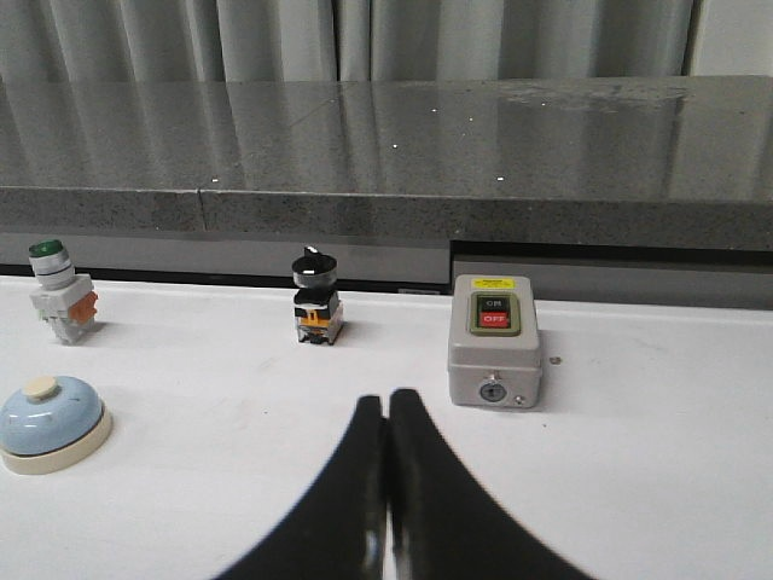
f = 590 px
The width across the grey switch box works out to 5.5 centimetres.
